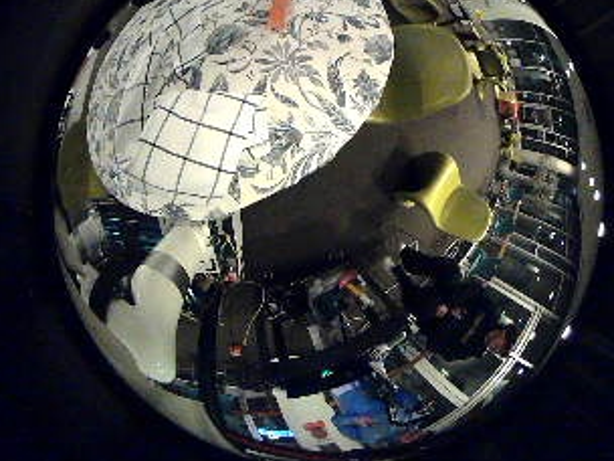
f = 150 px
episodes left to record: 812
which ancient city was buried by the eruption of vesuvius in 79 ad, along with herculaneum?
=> pompeii
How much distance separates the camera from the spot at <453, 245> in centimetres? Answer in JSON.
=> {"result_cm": 194.6}
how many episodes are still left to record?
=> 812 episodes
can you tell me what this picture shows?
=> a fisheye view of a cluttered indoor space with patterned fabric up close, yellow-green chairs on a dark floor, and shelving or racks along the right side.
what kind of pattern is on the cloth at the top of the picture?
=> dark leafy floral print and a grid check
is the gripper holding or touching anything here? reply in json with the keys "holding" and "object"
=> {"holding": null, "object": "patterned fabric in front of the camera, contact unclear"}
